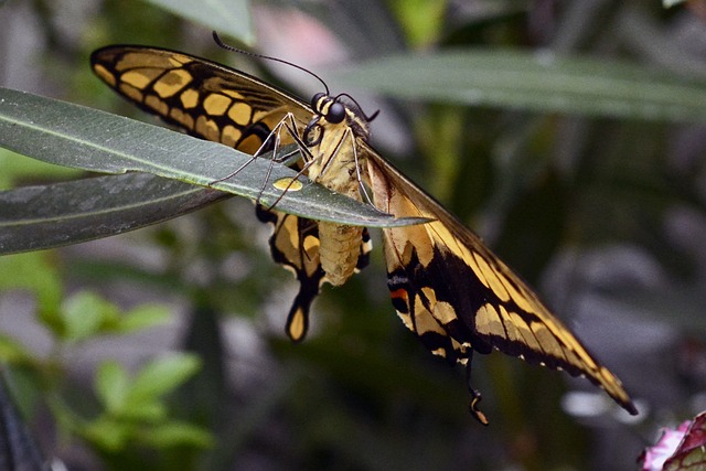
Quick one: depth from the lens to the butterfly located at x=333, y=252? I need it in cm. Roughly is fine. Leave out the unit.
23

